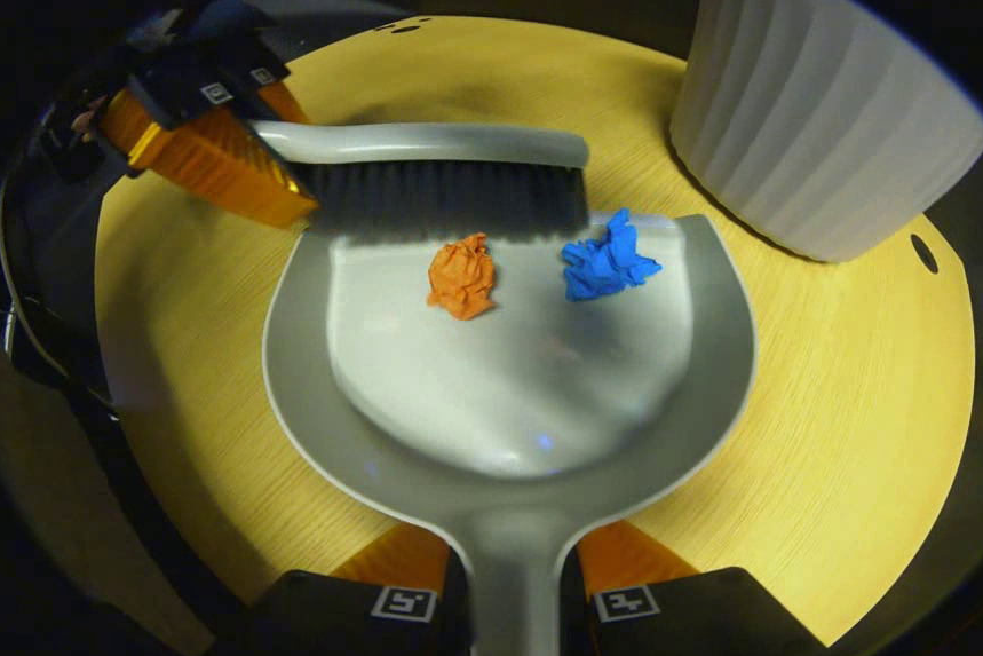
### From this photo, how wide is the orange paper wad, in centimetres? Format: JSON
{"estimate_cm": 3.4}

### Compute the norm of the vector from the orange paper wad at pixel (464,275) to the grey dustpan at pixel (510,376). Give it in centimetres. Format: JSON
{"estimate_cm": 6.1}

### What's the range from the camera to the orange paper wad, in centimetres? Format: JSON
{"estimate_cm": 17.9}

